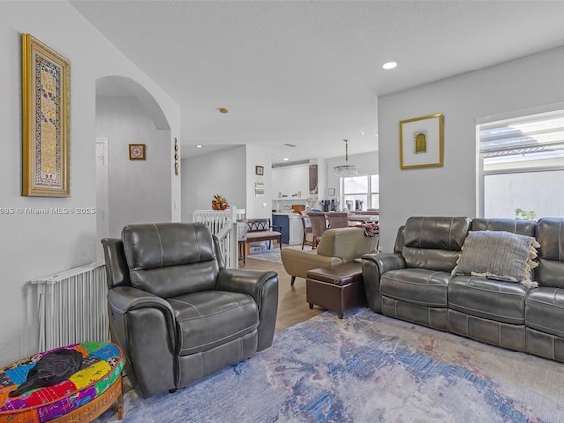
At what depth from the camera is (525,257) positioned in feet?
8.43

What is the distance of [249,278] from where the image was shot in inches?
93.9

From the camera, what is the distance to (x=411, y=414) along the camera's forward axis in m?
1.66

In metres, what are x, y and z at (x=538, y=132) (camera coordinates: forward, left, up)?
(3.21, -2.71, 0.83)

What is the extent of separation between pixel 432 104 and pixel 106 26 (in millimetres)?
3515

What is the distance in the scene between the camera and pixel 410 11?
7.66 ft

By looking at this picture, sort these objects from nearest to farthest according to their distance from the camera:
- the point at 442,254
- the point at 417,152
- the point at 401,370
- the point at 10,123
the point at 10,123
the point at 401,370
the point at 442,254
the point at 417,152

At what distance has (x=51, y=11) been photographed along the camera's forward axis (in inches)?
82.3

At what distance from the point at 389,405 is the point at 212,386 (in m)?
1.06

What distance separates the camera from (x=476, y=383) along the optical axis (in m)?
1.92

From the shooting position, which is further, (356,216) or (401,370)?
(356,216)

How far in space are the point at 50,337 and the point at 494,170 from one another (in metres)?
4.36

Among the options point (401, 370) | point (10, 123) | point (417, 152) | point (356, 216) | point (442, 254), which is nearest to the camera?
point (10, 123)

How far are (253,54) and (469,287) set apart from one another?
2.87 metres

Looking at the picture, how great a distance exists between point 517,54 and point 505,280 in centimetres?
226

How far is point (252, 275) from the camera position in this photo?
240 cm

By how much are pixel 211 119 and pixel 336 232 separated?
122 inches

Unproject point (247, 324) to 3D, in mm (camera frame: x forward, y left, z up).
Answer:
(2144, 236, -782)

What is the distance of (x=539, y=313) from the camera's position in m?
2.19

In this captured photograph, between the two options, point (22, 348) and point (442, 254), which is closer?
point (22, 348)

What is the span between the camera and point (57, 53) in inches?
82.2

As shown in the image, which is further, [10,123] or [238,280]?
[238,280]

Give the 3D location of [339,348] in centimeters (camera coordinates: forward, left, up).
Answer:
(243, -45, -108)
